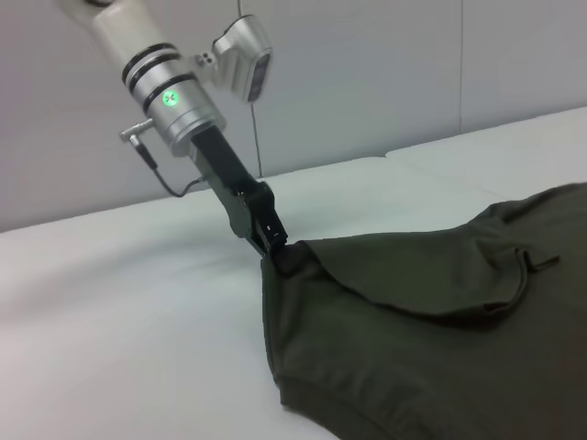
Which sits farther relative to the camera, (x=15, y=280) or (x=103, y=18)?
(x=15, y=280)

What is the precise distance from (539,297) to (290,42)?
0.566 metres

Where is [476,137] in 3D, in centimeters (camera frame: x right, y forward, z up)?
(31.7, 99.9, 15.1)

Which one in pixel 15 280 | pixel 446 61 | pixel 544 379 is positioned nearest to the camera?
pixel 544 379

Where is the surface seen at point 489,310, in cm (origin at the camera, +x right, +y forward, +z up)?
(14.4, 42.4, -6.8)

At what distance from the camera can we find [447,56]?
0.971 meters

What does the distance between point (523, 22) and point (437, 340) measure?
2.681 feet

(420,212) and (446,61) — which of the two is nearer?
(420,212)

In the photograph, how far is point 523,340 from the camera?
388 mm

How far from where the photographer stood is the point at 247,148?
87.8cm

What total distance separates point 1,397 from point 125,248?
10.64 inches

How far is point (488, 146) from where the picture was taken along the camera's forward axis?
928 millimetres

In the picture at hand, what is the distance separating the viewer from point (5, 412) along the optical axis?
39.0cm

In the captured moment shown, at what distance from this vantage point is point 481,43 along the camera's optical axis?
3.251ft

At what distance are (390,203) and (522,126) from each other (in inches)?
18.25

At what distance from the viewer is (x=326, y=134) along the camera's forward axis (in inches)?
36.46

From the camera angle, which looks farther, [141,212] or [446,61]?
[446,61]

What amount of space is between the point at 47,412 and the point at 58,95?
0.492 metres

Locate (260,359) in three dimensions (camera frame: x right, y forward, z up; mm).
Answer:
(-28, 417, -104)

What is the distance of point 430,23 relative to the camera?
0.938 meters

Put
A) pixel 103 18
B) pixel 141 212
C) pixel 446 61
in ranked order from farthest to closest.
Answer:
pixel 446 61 → pixel 141 212 → pixel 103 18

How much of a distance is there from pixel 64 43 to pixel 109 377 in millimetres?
497

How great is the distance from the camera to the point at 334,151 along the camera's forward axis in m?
0.942
